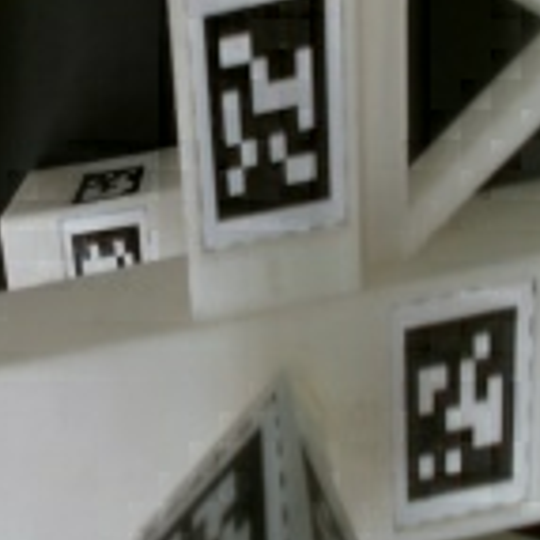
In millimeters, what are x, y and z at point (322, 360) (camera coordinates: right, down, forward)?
(9, 9, 105)

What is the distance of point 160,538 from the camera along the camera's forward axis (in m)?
0.08

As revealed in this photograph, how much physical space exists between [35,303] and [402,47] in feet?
0.25

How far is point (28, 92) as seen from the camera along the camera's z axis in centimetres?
18.8

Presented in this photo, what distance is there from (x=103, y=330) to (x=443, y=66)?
134mm

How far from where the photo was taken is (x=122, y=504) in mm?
106

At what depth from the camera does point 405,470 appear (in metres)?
0.11

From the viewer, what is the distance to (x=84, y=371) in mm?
102

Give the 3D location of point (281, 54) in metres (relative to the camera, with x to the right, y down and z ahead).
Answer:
(0.002, -0.020, 0.098)

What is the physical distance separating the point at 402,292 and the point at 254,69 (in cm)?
3.3

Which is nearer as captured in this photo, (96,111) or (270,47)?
(270,47)

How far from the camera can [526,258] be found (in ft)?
0.35

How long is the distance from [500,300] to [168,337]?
0.06 meters

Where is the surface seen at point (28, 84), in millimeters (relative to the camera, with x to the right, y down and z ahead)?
(-77, -33, 187)

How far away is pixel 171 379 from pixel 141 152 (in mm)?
98

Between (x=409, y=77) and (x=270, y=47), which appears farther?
(x=409, y=77)

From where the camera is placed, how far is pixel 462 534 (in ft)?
0.37

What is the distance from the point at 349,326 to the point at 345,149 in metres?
0.02

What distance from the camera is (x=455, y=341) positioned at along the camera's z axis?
0.350 feet

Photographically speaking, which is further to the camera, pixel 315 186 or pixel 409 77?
pixel 409 77

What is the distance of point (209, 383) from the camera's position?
0.10m
